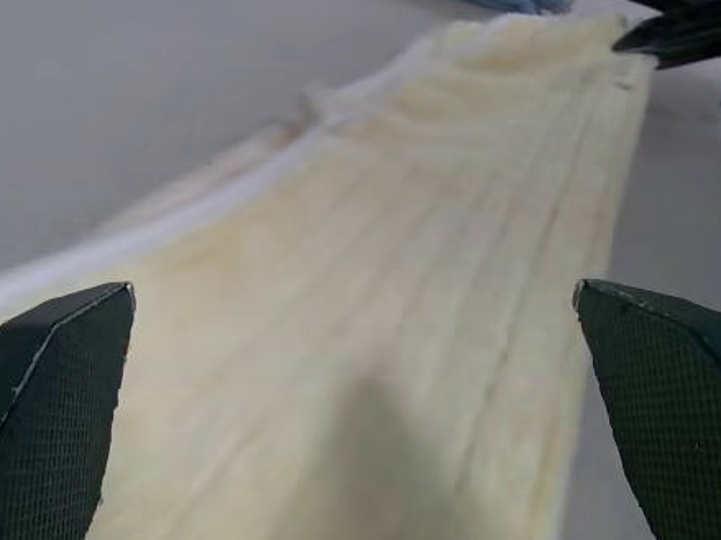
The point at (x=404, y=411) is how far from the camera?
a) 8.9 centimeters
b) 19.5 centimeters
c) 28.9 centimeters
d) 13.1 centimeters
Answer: d)
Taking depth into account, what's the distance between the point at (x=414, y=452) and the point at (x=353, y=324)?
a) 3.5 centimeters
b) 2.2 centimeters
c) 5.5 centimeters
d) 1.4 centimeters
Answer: a)
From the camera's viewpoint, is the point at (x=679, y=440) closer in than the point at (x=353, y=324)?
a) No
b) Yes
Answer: b)
